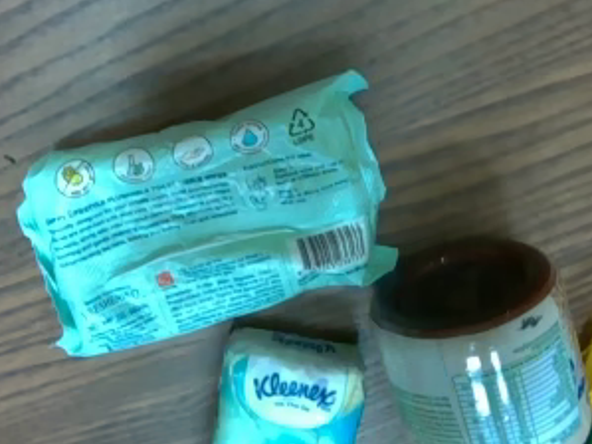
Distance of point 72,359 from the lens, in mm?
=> 258mm.
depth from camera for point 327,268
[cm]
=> 22.7cm.
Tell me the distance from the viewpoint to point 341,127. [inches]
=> 8.5in.
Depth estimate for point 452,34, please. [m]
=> 0.226m.
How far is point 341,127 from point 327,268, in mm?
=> 49mm.
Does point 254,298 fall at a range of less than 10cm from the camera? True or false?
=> False.
